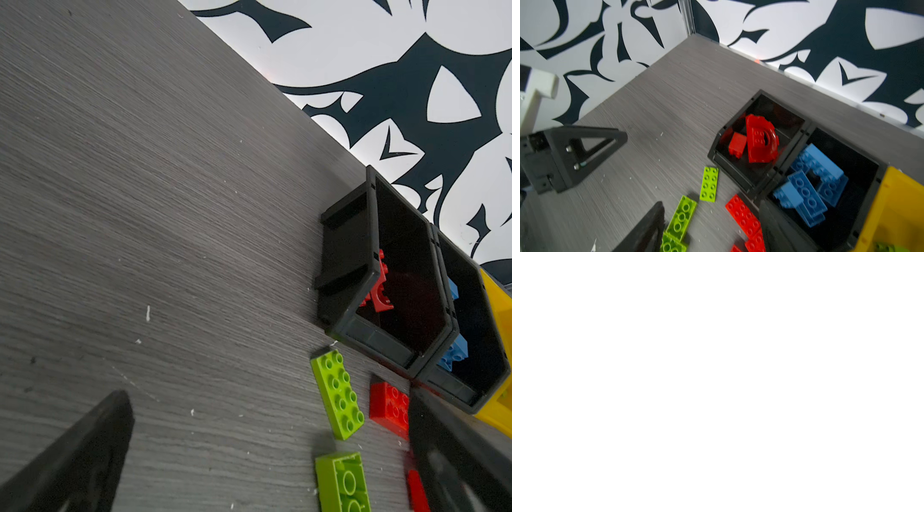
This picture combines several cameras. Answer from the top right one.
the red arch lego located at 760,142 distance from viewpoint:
11.8 inches
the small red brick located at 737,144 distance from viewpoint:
12.2 inches
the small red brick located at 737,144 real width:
1.3 inches
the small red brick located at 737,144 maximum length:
1.9 inches
